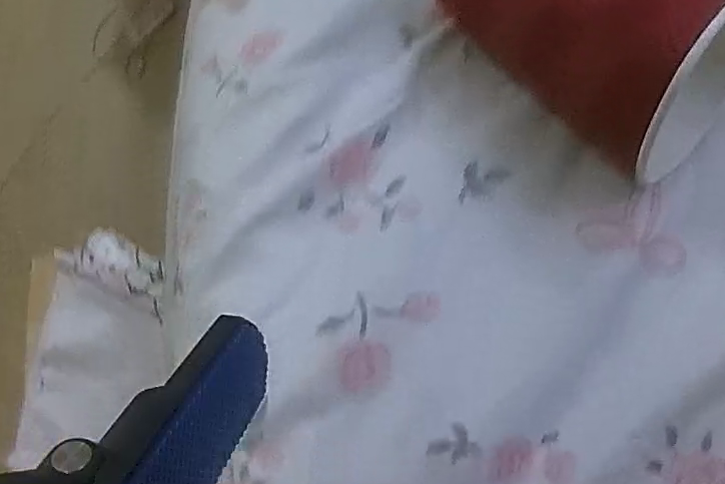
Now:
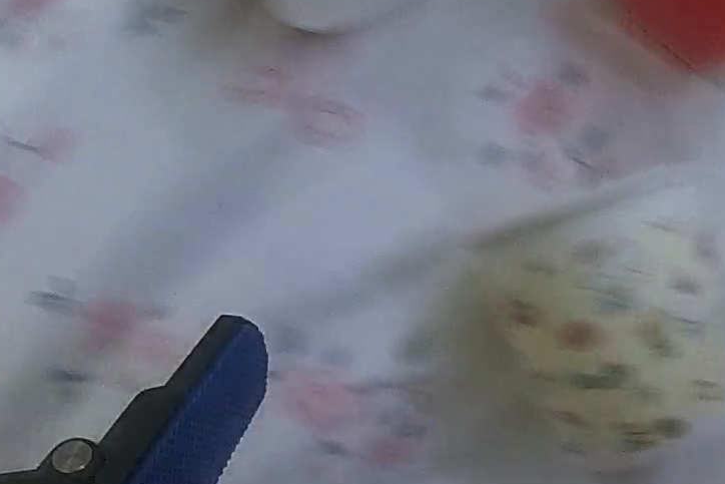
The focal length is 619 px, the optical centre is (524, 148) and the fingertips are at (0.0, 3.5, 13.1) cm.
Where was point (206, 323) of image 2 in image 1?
[602, 439]
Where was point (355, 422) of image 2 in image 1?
out of view
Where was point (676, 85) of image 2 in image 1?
out of view
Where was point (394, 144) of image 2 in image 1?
[715, 266]
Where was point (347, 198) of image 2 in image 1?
[693, 315]
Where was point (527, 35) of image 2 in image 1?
out of view
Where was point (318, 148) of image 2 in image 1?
[662, 278]
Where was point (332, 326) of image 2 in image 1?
[703, 418]
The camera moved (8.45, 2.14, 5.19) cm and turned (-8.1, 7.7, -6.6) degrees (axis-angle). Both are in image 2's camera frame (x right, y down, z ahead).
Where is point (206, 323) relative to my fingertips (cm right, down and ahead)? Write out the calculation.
Match in image 1: (602, 439)
Lens distortion: too large to triangulate
Depth by eye ≈ 16.5 cm
Right of the camera ≈ -9.7 cm
Down from the camera ≈ 5.3 cm
From the fingertips = (right, down, depth) - fingertips = (-9.7, 5.3, 16.5) - (0.0, 3.5, 13.1) = (-9.7, 1.8, 3.4) cm
Is that point where the fingertips would close? no
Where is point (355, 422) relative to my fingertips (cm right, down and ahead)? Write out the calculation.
Match in image 1: out of view, so can't triangulate
Depth by eye ≈ 16.8 cm
Right of the camera ≈ -5.1 cm
Down from the camera ≈ 8.2 cm
From the fingertips = (right, down, depth) - fingertips = (-5.1, 8.2, 16.8) - (0.0, 3.5, 13.1) = (-5.1, 4.7, 3.7) cm
Is that point where the fingertips would close? no
